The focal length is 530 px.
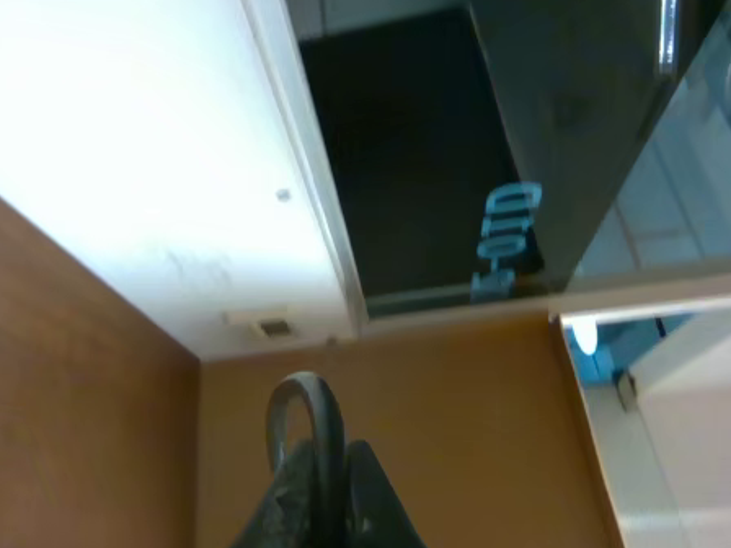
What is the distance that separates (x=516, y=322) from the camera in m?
1.184

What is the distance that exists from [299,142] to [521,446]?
76.0 centimetres

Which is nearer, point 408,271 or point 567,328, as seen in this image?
point 408,271

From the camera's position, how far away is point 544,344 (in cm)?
114.7

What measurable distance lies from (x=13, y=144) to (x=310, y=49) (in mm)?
332

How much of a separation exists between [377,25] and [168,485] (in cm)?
84.9

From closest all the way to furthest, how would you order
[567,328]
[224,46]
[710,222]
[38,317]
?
[224,46] → [38,317] → [710,222] → [567,328]

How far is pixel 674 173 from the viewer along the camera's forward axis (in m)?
0.853

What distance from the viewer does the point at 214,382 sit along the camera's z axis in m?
1.190

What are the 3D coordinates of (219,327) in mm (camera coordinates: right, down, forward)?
(-291, 106, 1040)

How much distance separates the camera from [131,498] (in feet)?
2.678

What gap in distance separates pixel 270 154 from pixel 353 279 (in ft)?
1.381

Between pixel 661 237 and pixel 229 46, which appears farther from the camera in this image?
pixel 661 237

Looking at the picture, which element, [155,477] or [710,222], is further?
[710,222]

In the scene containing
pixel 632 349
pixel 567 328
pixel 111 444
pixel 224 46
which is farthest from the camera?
pixel 632 349

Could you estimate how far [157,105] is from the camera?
524mm

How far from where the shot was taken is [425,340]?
1188mm

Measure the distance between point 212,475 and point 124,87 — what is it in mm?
853

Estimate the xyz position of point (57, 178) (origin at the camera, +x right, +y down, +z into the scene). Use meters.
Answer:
(-0.359, -0.111, 0.600)

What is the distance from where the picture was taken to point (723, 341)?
1.446 metres

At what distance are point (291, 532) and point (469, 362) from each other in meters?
1.125

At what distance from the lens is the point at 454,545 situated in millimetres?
978

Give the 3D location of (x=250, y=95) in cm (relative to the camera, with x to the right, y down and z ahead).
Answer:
(-11.6, -17.9, 52.8)
